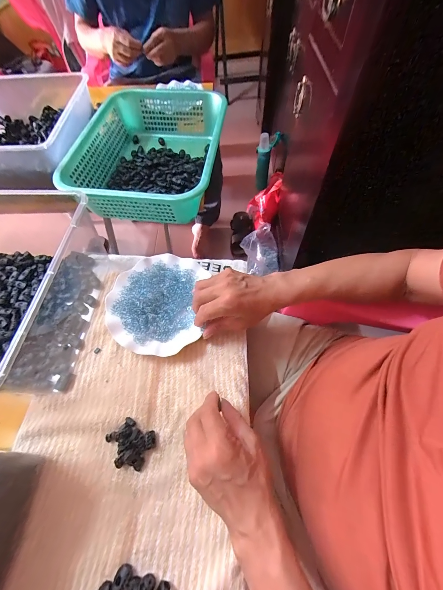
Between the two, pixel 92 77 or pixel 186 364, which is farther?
pixel 92 77

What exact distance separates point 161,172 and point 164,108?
0.201 meters

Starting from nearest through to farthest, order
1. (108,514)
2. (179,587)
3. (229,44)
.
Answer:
(179,587) → (108,514) → (229,44)

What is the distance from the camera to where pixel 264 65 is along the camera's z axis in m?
1.762

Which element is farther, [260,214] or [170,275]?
[260,214]

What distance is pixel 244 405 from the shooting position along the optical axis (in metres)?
0.358

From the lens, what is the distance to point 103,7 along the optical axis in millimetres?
846

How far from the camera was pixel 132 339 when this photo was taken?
38.9 cm

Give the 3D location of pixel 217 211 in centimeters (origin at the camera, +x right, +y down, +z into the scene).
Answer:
(-1.9, -36.2, 107.7)

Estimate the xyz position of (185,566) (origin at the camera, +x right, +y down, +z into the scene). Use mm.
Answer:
(-40, 305, 281)

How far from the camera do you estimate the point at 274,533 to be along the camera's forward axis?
0.247 m

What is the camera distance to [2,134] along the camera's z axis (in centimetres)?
64.2

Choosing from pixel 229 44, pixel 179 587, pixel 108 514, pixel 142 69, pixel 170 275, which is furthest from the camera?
pixel 229 44

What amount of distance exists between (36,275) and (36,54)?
6.585 feet

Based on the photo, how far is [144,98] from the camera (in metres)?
0.633

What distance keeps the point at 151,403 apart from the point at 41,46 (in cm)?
224.6

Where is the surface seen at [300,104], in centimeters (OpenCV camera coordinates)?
(20.9, -50.5, 66.2)

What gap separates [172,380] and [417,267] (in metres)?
0.385

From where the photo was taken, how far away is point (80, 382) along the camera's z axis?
0.382m

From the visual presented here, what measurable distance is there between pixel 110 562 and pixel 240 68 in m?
2.659

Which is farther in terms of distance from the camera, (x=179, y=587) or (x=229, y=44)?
(x=229, y=44)

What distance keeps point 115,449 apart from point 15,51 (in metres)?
2.392

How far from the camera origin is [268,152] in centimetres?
114.7
